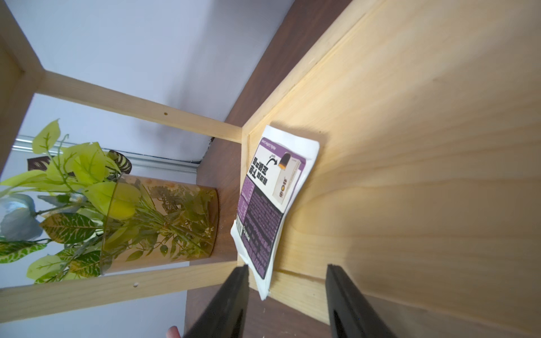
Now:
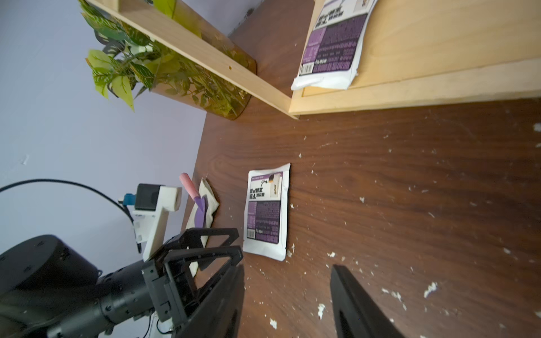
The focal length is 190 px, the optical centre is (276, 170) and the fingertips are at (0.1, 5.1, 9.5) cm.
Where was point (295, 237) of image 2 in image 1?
out of view
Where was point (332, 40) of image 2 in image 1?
[256, 215]
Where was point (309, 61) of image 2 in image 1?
[240, 218]
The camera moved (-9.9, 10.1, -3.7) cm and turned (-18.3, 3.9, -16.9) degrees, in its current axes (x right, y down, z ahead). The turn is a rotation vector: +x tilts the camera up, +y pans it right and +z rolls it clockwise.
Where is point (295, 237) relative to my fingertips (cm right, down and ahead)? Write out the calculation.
In image 1: out of view, so can't triangulate
Estimated depth ≈ 24.6 cm
Right of the camera ≈ 2.4 cm
Down from the camera ≈ 8.1 cm
Offset = (right, down, depth) - fingertips = (2.4, 8.1, 24.6) - (0.1, 5.1, 9.5) = (2.3, 3.0, 15.1) cm
Would the fingertips close on that exact spot? no
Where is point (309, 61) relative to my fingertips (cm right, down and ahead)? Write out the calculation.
In image 1: (240, 218)
Lens distortion: small
Corrected for the turn = (240, 218) rotated by (18.3, -3.9, 16.9) degrees = (224, 143)
Parallax in x = 224 - 309 = -85 px
Pixels from centre = 224 - 276 = -52 px
Depth = (focal length * move right - pixels from centre * move ahead) / parallax = (190 * (-9.9) - (-52) * (-3.7)) / (-85) = (-1881 - 192.4) / (-85) = -2073.4 / (-85) = 24.4 cm
Right of the camera ≈ 4.2 cm
Down from the camera ≈ -13.1 cm
Offset = (right, down, depth) - fingertips = (4.2, -13.1, 24.4) - (0.1, 5.1, 9.5) = (4.1, -18.2, 14.9) cm
Would the fingertips close on that exact spot? no
